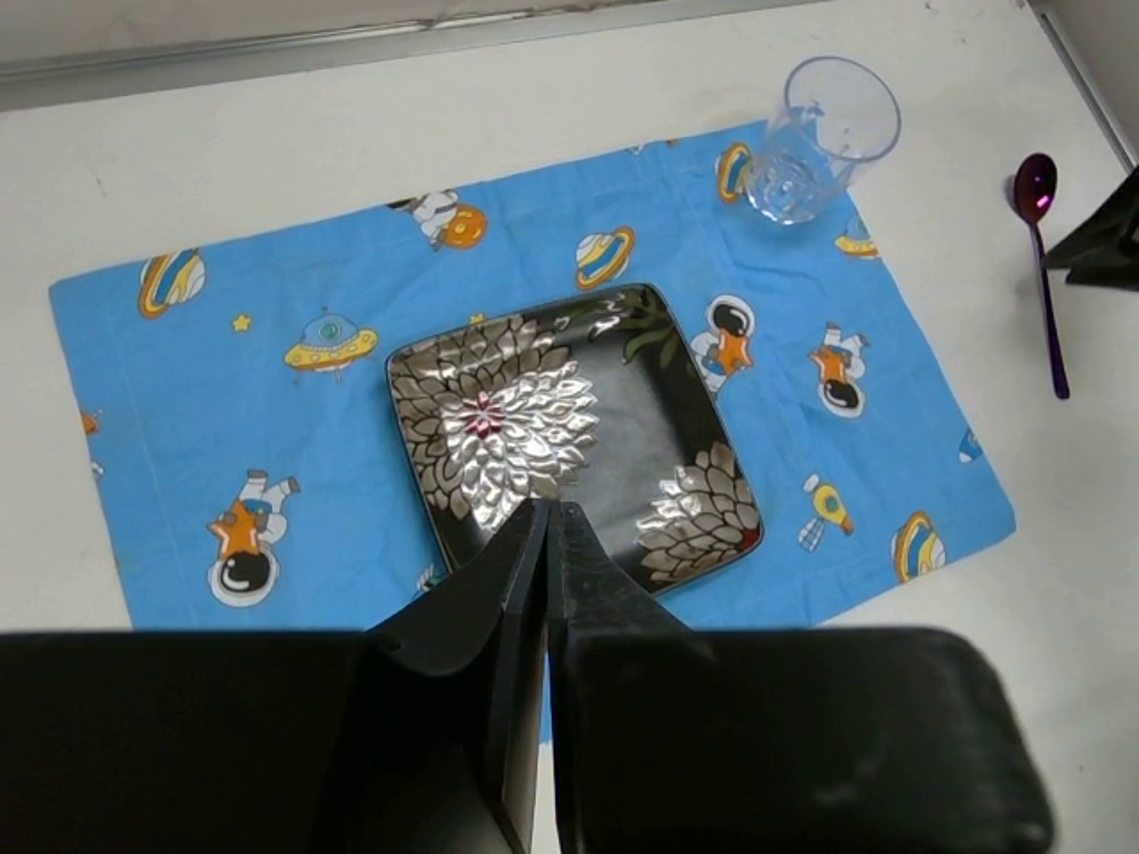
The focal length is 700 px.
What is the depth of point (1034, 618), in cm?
47.7
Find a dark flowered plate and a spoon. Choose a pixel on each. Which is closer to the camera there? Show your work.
Dark flowered plate: pixel (575, 399), depth ~ 45.0 cm
Spoon: pixel (1034, 185), depth ~ 56.5 cm
Comparison: 45.0 < 56.5
Answer: dark flowered plate
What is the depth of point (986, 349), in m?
0.53
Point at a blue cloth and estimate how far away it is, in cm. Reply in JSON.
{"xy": [226, 360], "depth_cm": 42.5}
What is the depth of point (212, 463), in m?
0.41
